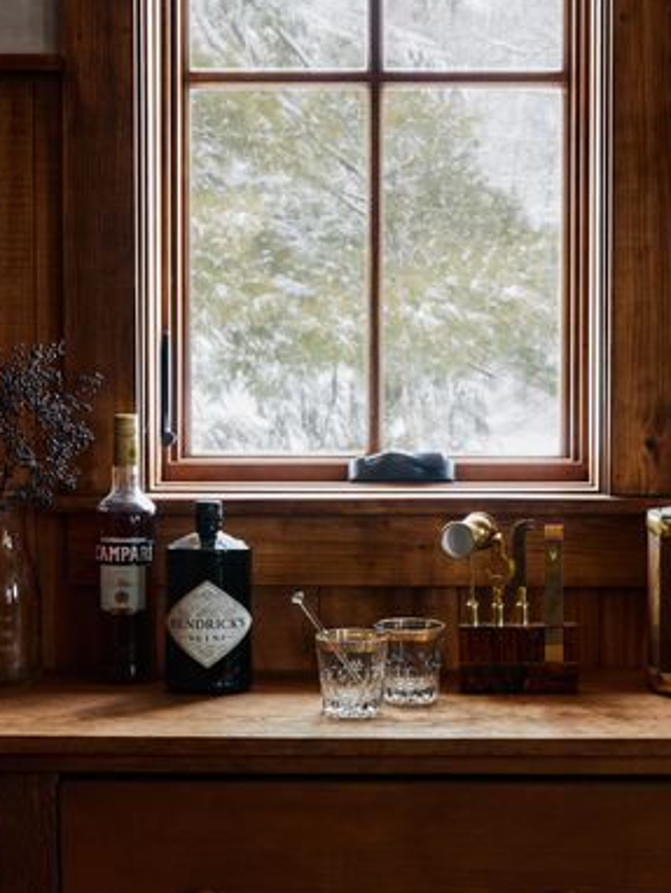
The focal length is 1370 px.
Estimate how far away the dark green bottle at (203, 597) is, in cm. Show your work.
Edges: (208, 500), (206, 695)
True size ~ 27.7 cm
Size in pixels = sqrt((208 - 206)**2 + (695 - 500)**2) = 195 px
Depth = focal length * true size / size in pixels = 1370 * 27.7 / 195 = 194.6 cm
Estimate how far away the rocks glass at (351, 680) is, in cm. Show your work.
Edges: (352, 628), (352, 720)
True size ~ 12.3 cm
Size in pixels = 720 - 628 = 92 px
Depth = focal length * true size / size in pixels = 1370 * 12.3 / 92 = 183.2 cm
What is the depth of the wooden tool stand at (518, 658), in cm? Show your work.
Edges: (457, 667), (578, 668)
True size ~ 17.5 cm
Size in pixels = sqrt((578 - 457)**2 + (668 - 667)**2) = 121 px
Depth = focal length * true size / size in pixels = 1370 * 17.5 / 121 = 198.1 cm
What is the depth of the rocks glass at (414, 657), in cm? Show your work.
Edges: (410, 617), (410, 708)
True size ~ 12.6 cm
Size in pixels = 708 - 617 = 91 px
Depth = focal length * true size / size in pixels = 1370 * 12.6 / 91 = 189.7 cm
